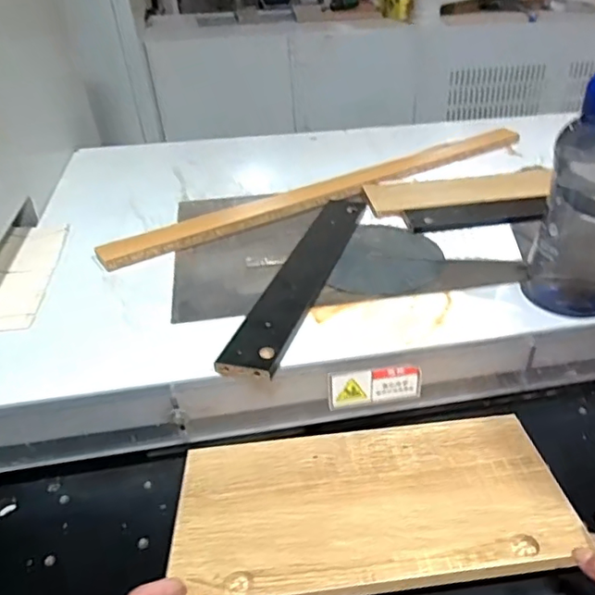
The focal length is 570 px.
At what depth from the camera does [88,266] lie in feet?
2.52

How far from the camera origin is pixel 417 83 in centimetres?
230.8

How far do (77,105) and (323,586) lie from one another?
1115 millimetres

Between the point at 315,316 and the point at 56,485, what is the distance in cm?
32.8

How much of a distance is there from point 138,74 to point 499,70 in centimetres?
135.0

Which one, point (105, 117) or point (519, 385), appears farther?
point (105, 117)

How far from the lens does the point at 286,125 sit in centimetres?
224.5

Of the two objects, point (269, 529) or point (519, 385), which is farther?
point (519, 385)

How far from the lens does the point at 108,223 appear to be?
85.9cm

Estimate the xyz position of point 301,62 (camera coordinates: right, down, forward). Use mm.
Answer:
(24, -844, 2190)

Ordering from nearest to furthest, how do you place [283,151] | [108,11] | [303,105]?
1. [283,151]
2. [108,11]
3. [303,105]

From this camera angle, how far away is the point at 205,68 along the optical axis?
212.3 centimetres

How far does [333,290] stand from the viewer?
0.68 meters

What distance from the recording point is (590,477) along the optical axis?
547 millimetres

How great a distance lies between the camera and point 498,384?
0.62 meters

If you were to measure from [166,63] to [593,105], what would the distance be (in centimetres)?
180.4

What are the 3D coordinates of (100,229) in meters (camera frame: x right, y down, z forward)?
(-0.272, -0.090, 0.848)

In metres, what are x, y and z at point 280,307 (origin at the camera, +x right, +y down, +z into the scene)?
(-0.017, 0.013, 0.640)

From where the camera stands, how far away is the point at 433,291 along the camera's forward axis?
0.67 meters

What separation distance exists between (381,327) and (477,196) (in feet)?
1.24

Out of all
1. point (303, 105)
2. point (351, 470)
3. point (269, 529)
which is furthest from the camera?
point (303, 105)

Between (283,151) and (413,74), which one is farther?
(413,74)

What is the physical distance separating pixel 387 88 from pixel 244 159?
1.43 metres
